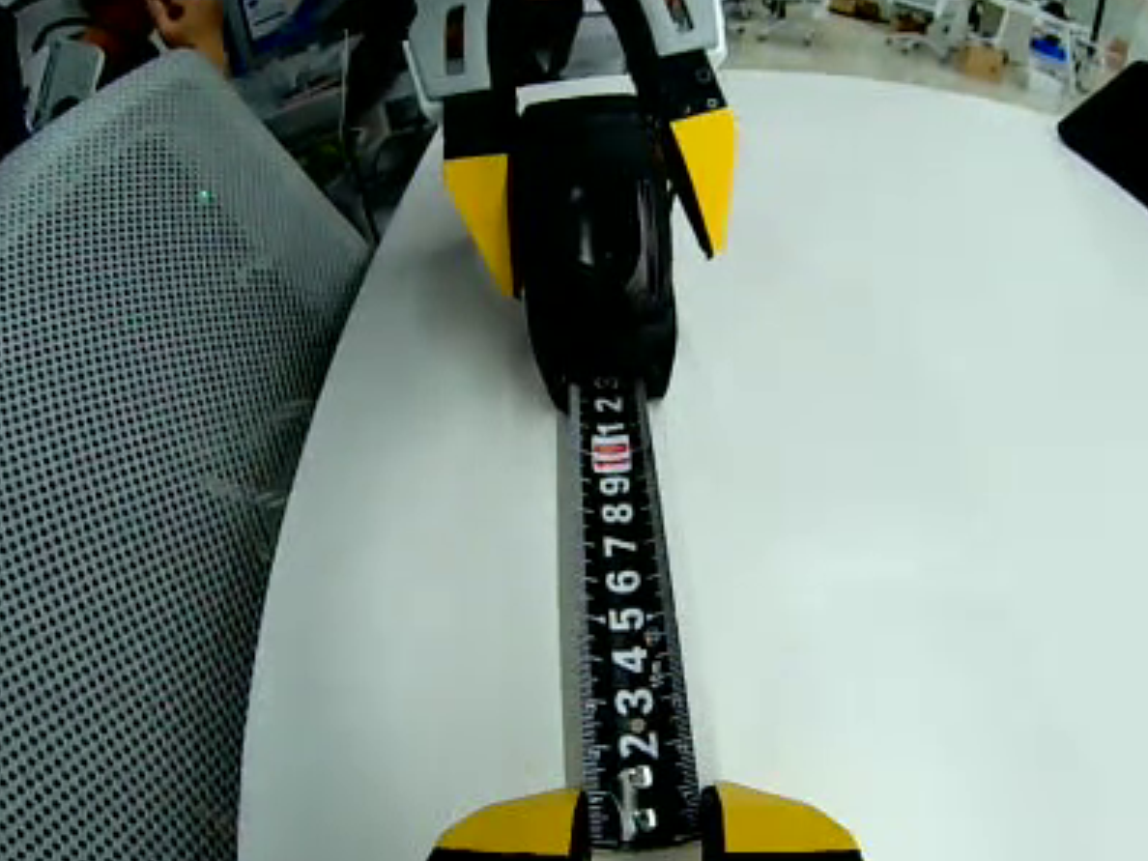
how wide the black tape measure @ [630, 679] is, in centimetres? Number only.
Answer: 2.2
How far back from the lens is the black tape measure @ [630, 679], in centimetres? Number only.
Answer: 13.1
